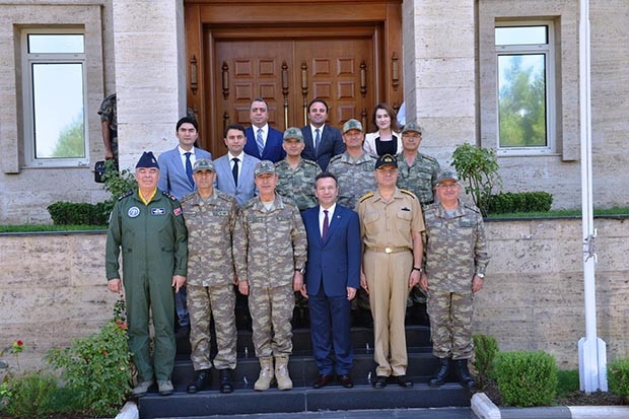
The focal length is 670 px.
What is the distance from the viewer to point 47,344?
271 inches

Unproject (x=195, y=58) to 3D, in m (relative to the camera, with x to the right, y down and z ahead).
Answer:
(-1.55, -1.96, 8.66)

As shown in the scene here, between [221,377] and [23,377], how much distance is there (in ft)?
5.81

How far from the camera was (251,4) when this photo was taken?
29.0 ft

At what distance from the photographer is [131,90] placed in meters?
7.46

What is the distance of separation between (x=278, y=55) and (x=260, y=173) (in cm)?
398

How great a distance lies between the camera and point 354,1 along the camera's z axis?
29.2 feet

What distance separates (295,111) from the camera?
9.37 m

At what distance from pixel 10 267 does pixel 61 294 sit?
0.57 meters

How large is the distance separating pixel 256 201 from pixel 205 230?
0.51 metres

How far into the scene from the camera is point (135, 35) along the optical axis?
24.4 ft

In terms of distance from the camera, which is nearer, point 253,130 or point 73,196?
point 253,130

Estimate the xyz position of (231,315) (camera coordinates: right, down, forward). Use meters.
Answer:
(-0.72, 0.92, 5.85)

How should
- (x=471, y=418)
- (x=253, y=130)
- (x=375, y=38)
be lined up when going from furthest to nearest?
1. (x=375, y=38)
2. (x=253, y=130)
3. (x=471, y=418)

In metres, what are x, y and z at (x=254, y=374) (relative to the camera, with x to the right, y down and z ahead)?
(-0.55, 1.52, 6.12)

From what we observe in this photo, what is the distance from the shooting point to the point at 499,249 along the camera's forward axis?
7.05m

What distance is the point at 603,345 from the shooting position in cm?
631

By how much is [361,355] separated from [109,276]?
2381mm

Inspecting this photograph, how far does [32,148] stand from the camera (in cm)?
1037

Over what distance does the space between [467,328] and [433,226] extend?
936 mm

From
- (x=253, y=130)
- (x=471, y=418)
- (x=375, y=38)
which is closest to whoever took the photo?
(x=471, y=418)

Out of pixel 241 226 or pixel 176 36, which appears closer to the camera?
pixel 241 226

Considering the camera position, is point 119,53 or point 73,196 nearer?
point 119,53
